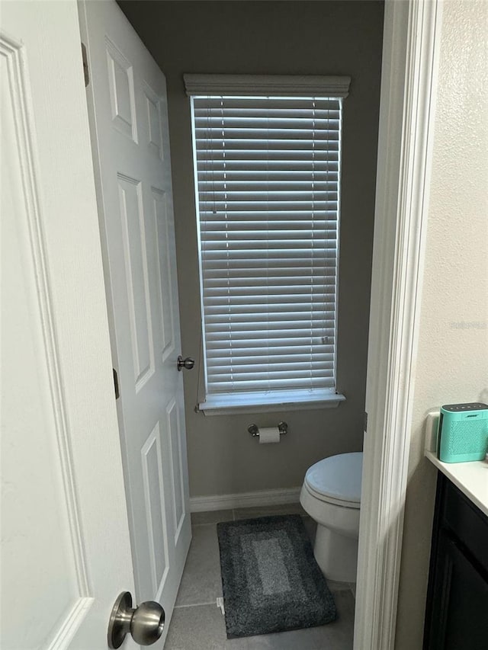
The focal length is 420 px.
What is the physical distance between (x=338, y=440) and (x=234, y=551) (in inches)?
30.9

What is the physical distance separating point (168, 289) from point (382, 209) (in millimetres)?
930

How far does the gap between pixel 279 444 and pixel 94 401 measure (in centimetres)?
186

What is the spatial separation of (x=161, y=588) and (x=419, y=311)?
1.28 m

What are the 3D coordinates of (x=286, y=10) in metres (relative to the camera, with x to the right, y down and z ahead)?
(0.19, -1.38, 1.85)

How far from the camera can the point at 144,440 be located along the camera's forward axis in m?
1.30

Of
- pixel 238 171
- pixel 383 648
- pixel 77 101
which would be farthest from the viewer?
pixel 238 171

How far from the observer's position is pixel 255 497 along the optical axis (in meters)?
2.34

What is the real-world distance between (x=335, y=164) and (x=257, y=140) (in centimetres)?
39

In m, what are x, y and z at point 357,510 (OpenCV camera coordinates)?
(0.45, 0.73, 1.65)

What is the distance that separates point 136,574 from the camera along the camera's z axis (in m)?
1.18

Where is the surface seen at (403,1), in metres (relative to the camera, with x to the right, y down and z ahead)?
(0.33, -0.66, 0.87)

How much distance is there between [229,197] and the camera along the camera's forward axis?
2004 mm

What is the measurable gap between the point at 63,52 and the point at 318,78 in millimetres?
1699

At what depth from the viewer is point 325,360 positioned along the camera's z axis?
7.34 feet

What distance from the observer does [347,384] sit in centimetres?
227

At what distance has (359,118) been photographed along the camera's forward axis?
1991 mm

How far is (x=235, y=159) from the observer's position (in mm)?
1974

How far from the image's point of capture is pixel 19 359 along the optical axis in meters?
0.41

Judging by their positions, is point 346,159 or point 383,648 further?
point 346,159

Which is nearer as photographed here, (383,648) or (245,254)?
(383,648)

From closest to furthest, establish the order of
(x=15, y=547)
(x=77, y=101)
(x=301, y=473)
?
(x=15, y=547) → (x=77, y=101) → (x=301, y=473)

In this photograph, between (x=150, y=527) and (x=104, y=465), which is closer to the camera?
(x=104, y=465)
